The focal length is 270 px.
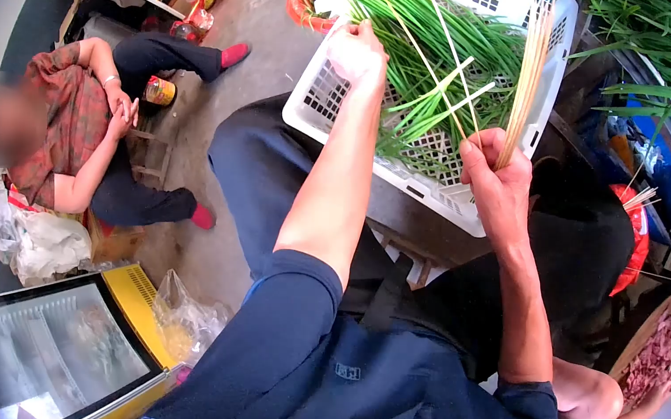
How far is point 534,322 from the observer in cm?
22.8

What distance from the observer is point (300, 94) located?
0.390 meters

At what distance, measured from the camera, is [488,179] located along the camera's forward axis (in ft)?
0.746

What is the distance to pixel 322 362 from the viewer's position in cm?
20.1

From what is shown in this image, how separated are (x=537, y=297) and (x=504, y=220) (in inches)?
4.27

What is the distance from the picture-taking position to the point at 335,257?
0.874ft

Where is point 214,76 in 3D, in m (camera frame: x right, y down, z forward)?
(-0.477, -0.517, 0.894)

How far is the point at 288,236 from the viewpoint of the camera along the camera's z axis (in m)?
0.267

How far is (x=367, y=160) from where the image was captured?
31.8 cm

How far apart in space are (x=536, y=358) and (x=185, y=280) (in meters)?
1.301

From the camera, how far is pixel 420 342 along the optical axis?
0.283 metres

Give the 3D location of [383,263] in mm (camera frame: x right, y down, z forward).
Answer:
(78, 88, 430)

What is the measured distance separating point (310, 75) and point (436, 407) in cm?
45.9

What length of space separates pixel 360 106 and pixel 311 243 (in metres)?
0.170

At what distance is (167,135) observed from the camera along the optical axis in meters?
0.984

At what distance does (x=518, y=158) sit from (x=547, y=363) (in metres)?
0.273

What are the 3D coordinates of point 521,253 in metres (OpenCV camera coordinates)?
(0.186, 0.046, 0.223)

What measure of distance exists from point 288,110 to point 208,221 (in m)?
0.707
